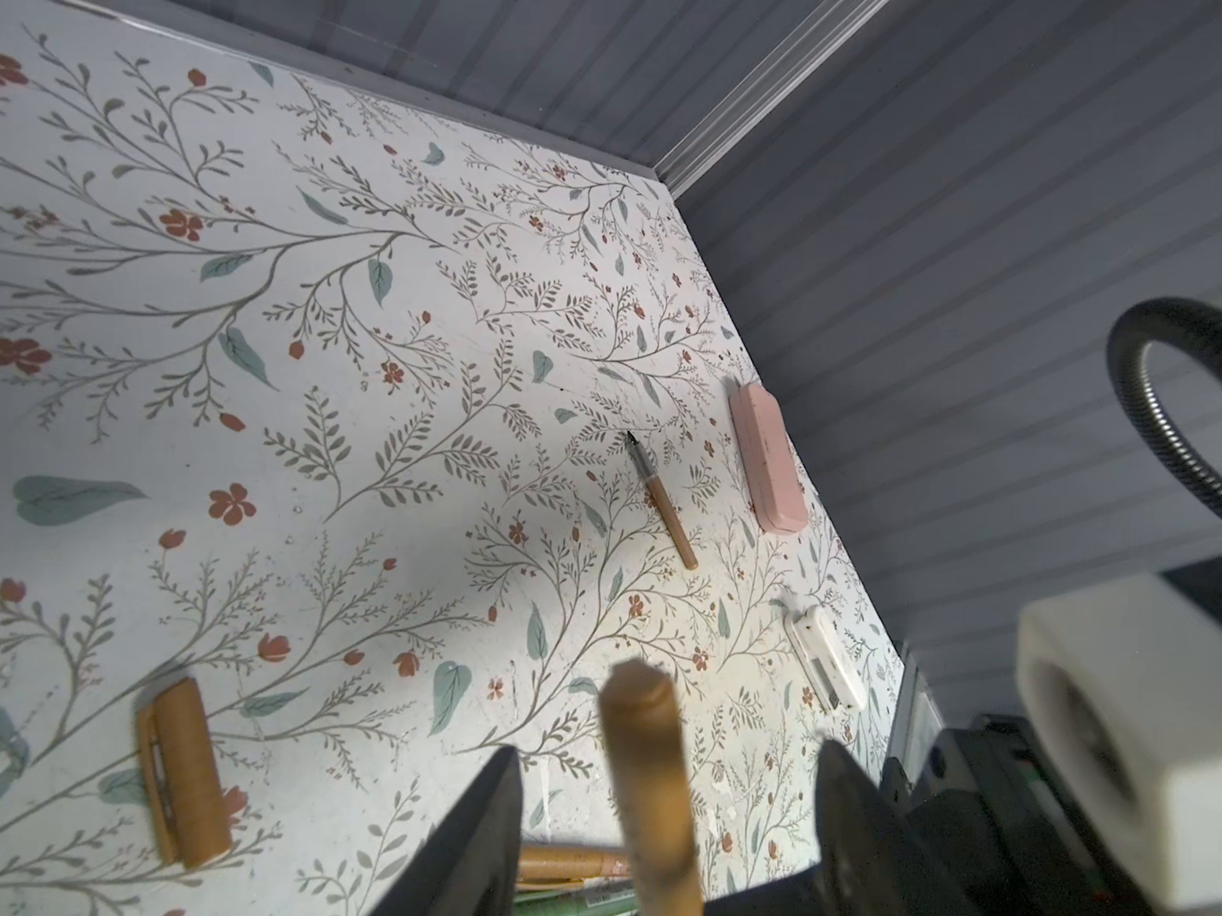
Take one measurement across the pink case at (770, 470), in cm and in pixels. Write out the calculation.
True size ≈ 16.4 cm
Endpoints: (748, 385), (787, 534)
Apparent size = √((787 - 748)² + (534 - 385)²) = 154 px
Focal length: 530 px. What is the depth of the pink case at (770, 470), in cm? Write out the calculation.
Distance from the camera = focal length × true size / apparent size = 530 × 16.4 / 154 = 56.4 cm
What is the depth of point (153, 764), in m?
0.177
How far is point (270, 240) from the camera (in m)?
0.277
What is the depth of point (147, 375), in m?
0.218
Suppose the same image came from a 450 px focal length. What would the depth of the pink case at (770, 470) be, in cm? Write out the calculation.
Distance from the camera = focal length × true size / apparent size = 450 × 16.4 / 154 = 47.9 cm
